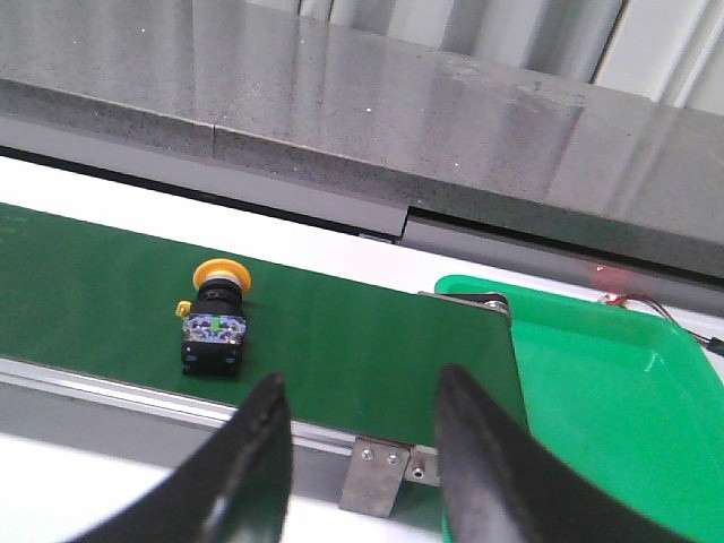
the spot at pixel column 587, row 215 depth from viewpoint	58.9 centimetres
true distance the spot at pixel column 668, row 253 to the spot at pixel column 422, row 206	26.7 centimetres
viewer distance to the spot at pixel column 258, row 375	35.1 centimetres
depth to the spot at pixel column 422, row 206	60.7 centimetres
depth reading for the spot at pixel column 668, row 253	60.1 centimetres
